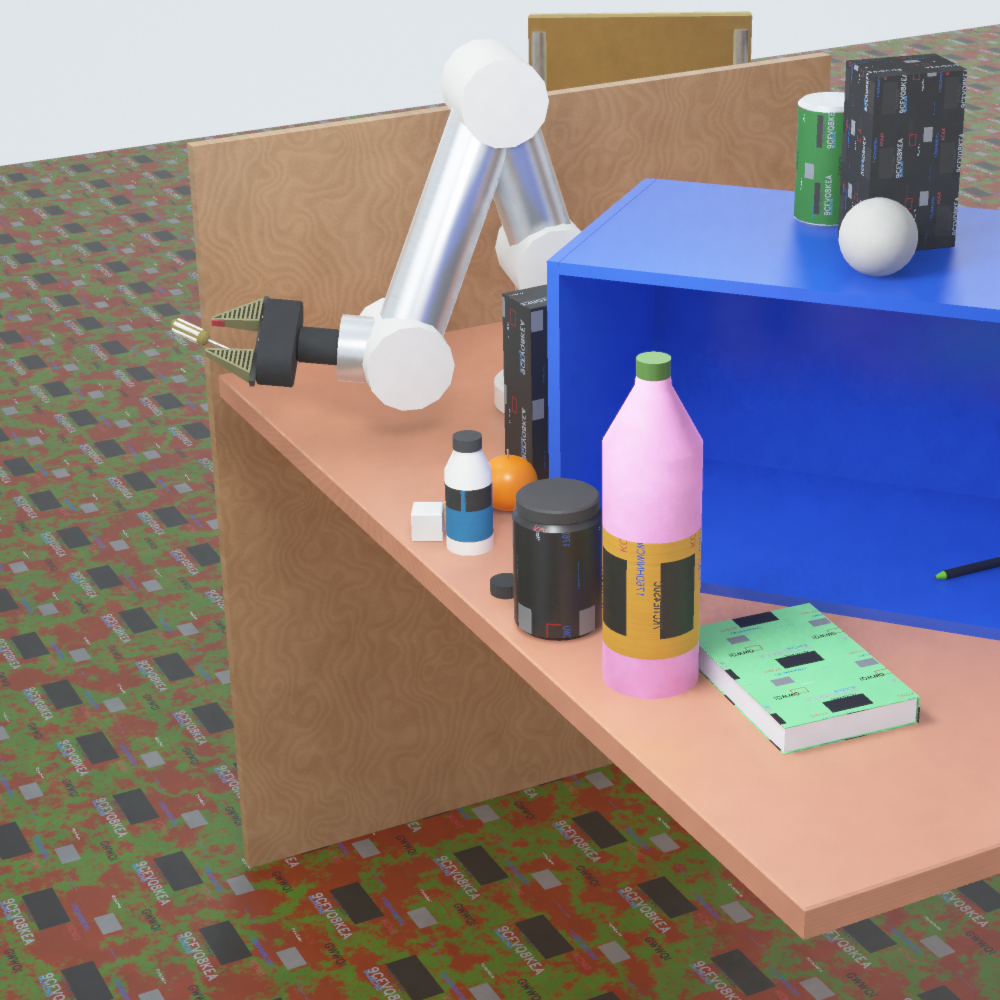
So how far away from us is the spot at pixel x=544, y=618 in this picture, in m? A rough figure will do. Number only. 2.0
Depth-wise, which is further back, the bottle at x=651, y=539 or the screwdriver at x=192, y=332? screwdriver
How much more distant than the book at x=803, y=679 is the spot at pixel x=258, y=820, in m? A rough figure will do. Number only. 1.1
How far off is the box at x=905, y=139 from whoever took this picture, in m? A rough figure will do. Number only. 2.0
When you look at this photo, can you tell me which of the two, the spot at pixel x=434, y=190 or the spot at pixel x=105, y=952, is positioned farther away from the camera that took it? spot at pixel x=105, y=952
Report the depth value at the spot at pixel x=493, y=408. (in m) A rough figure will do. Number only. 2.6
What is the distance between the camera and the spot at pixel x=685, y=451, in m? A rough figure will do. Number only. 1.9
